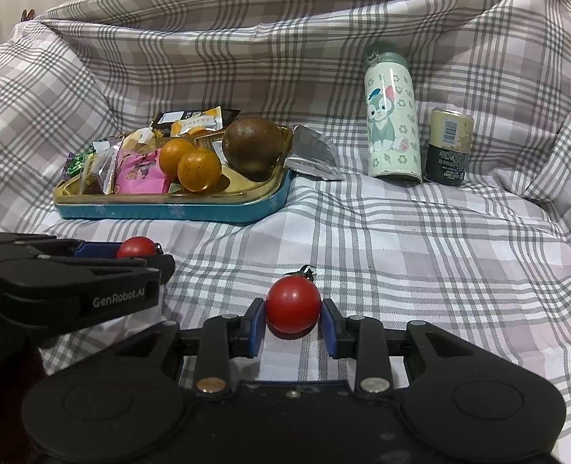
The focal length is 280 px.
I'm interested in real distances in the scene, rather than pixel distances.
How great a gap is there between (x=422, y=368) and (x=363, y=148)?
1.099ft

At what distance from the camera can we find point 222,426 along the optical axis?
0.04 meters

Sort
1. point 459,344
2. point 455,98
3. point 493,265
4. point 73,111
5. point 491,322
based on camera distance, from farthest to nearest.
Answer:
point 73,111, point 455,98, point 493,265, point 491,322, point 459,344

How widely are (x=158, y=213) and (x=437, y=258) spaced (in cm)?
24.8

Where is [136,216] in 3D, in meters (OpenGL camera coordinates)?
(-0.147, 0.016, -0.247)

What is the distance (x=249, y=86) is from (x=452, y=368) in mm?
423

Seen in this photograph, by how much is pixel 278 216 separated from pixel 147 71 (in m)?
0.35

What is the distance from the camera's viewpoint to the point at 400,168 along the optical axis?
0.28 m

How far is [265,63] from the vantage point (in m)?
0.35

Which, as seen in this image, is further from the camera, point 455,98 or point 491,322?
point 455,98

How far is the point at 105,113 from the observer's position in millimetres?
371

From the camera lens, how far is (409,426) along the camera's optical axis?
0.132ft

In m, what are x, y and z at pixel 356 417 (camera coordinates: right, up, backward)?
(0.014, -0.037, -0.046)

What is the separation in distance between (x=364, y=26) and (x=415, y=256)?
0.28 meters

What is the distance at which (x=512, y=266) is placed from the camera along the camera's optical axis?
18.8 cm

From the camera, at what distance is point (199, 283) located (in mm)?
191

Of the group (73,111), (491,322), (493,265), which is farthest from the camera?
(73,111)

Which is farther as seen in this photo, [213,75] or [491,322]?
[213,75]

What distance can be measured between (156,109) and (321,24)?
29.0 cm

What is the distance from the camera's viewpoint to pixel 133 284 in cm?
11.2

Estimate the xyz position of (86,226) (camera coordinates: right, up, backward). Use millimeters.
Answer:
(-214, 7, -245)

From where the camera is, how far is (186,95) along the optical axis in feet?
1.27

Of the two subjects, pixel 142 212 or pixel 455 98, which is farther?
pixel 455 98
